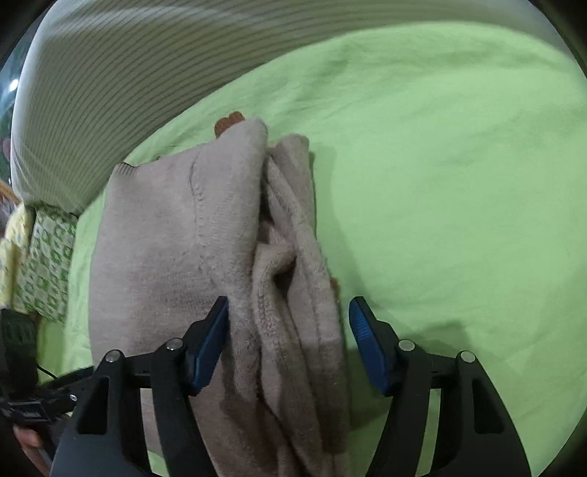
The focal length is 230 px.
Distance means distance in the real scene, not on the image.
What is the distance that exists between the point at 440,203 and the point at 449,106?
9.2 cm

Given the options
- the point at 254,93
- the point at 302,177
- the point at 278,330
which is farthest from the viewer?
the point at 254,93

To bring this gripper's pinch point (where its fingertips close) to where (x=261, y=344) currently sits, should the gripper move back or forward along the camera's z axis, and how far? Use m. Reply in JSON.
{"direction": "back", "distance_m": 0.025}

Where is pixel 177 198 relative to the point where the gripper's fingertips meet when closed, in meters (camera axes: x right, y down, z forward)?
(-0.082, -0.070, 0.012)

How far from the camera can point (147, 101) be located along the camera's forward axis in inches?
7.93

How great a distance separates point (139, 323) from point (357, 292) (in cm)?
13.7

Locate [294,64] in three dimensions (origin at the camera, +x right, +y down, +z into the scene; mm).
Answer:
(1, -172, 165)

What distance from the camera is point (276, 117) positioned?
0.552 ft

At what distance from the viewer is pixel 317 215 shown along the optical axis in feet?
0.459

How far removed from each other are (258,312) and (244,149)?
0.298 ft

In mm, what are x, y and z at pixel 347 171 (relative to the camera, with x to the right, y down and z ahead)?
(35, -49, 141)

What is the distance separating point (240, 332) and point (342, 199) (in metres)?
0.097

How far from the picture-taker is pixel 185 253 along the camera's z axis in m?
0.123

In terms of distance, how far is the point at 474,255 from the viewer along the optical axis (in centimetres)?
9.8

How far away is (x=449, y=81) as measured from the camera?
4.84 inches

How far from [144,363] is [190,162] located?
0.136 m

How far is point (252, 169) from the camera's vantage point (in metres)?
0.121

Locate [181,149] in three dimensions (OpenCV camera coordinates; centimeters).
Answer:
(-12.0, -10.3, 20.8)

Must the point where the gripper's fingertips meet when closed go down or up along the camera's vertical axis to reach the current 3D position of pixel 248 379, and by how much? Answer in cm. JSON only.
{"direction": "down", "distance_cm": 3.1}

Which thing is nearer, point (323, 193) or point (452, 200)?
point (452, 200)

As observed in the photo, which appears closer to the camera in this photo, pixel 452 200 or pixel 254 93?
pixel 452 200

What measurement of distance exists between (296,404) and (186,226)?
119mm

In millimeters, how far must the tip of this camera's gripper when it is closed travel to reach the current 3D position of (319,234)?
47

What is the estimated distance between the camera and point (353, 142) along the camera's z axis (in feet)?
0.476

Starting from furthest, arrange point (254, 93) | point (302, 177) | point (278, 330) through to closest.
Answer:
point (254, 93), point (302, 177), point (278, 330)

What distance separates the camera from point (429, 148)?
124mm

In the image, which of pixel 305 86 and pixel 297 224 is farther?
pixel 305 86
